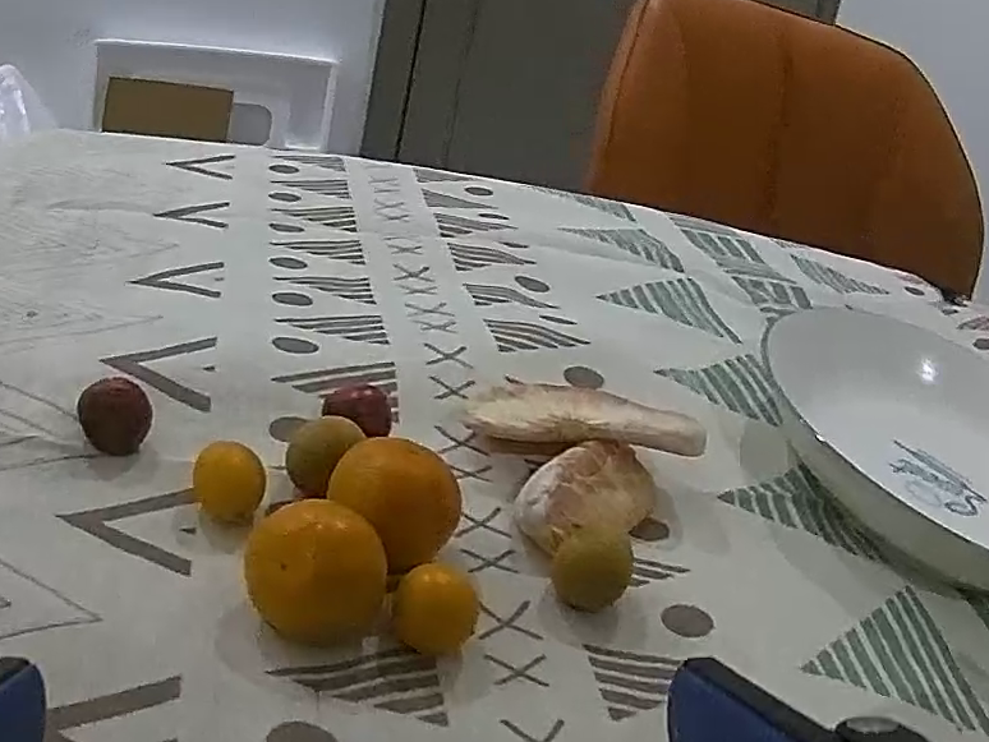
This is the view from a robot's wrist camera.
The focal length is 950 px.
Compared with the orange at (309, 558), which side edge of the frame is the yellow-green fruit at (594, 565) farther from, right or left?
left

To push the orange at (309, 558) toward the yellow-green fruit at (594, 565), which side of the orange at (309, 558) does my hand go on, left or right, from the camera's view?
left

